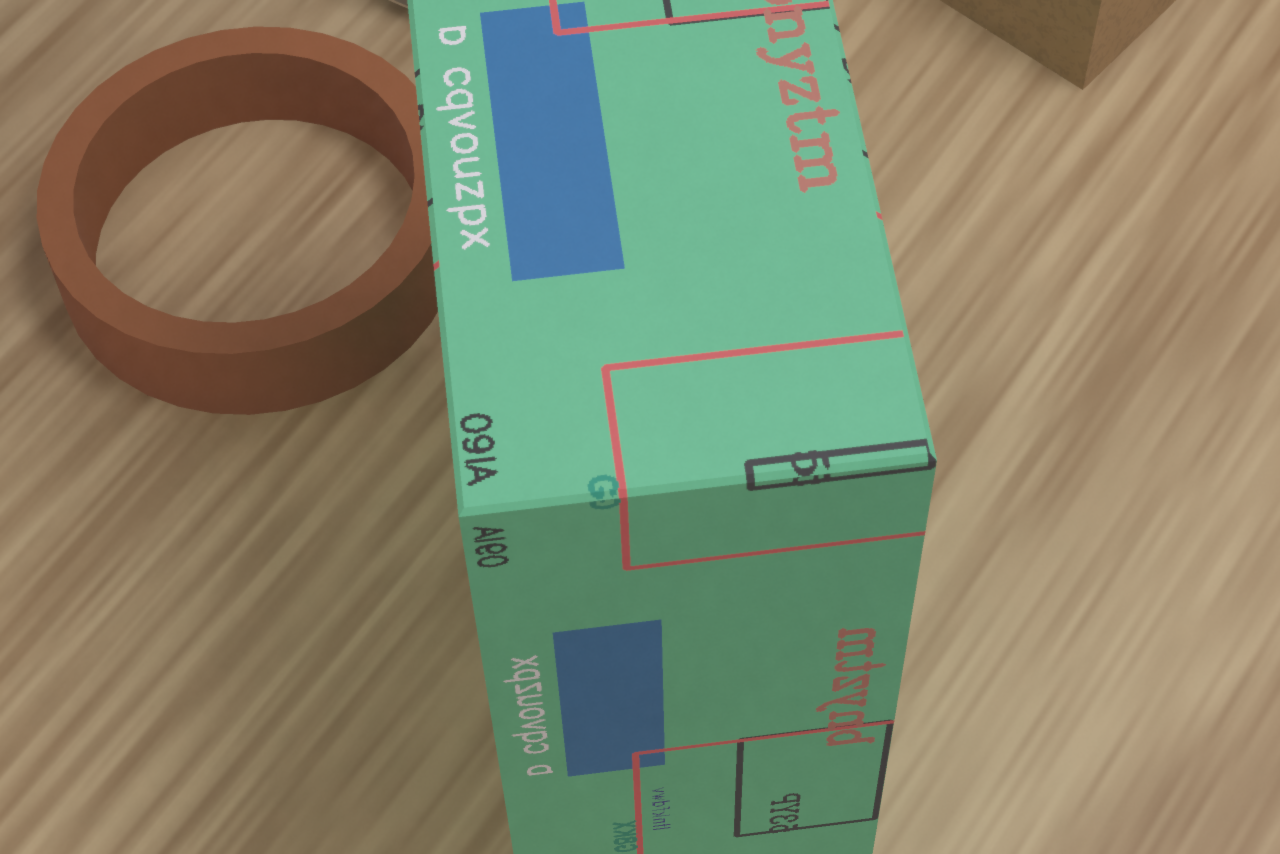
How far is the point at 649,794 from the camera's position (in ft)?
1.232

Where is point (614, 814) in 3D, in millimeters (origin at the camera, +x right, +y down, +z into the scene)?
(-4, 61, 380)

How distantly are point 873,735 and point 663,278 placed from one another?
0.091 meters

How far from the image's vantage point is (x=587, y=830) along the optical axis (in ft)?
1.261

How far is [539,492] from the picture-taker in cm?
29.8

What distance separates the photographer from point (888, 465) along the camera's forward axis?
300 millimetres

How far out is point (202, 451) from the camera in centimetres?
52.6

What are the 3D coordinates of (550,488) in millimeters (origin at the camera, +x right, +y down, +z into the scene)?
(-11, 8, 298)

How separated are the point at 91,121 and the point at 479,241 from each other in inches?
9.96

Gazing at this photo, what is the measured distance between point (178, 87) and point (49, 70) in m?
0.047

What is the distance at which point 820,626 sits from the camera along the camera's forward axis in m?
0.335

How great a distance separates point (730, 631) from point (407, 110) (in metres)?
0.244

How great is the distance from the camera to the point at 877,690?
35.4 centimetres

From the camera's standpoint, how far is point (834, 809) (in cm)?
39.0

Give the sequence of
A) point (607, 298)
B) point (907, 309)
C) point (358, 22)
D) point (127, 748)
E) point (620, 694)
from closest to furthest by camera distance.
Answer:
point (607, 298) < point (620, 694) < point (127, 748) < point (907, 309) < point (358, 22)

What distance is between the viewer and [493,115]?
0.331m

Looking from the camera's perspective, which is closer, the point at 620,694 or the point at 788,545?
the point at 788,545

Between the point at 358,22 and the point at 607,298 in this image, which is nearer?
the point at 607,298

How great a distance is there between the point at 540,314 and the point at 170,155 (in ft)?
0.921

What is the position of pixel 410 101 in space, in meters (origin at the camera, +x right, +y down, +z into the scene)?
(-0.052, -0.074, 0.547)

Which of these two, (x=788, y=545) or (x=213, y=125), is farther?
(x=213, y=125)

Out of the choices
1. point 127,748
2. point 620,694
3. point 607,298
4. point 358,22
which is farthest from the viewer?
point 358,22
